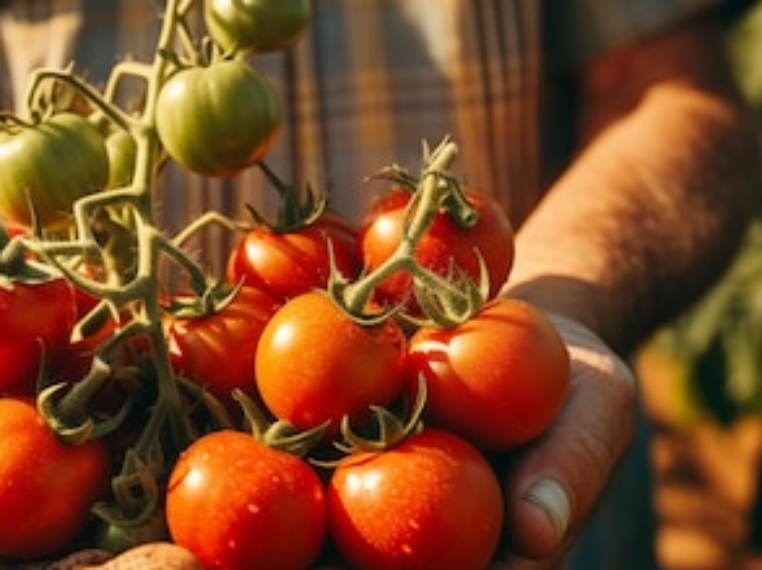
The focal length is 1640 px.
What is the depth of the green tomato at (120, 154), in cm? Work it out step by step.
Edges: (117, 128), (121, 187)
Real size ≈ 2.2 cm
Apparent size = √((121 − 117)² + (187 − 128)²) = 59 px
Depth = focal length × real size ÷ apparent size = 1640 × 2.2 ÷ 59 = 61.2 cm
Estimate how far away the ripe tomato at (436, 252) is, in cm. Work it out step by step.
Edges: (360, 244), (514, 244)
Real size ≈ 5.5 cm
Apparent size = 514 − 360 = 154 px
Depth = focal length × real size ÷ apparent size = 1640 × 5.5 ÷ 154 = 58.6 cm
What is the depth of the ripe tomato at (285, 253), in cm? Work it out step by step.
Edges: (225, 270), (359, 249)
Real size ≈ 4.9 cm
Apparent size = √((359 − 225)² + (270 − 249)²) = 136 px
Depth = focal length × real size ÷ apparent size = 1640 × 4.9 ÷ 136 = 59.1 cm
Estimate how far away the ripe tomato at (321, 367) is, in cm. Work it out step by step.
Edges: (254, 357), (406, 357)
Real size ≈ 5.1 cm
Apparent size = 406 − 254 = 152 px
Depth = focal length × real size ÷ apparent size = 1640 × 5.1 ÷ 152 = 55.0 cm
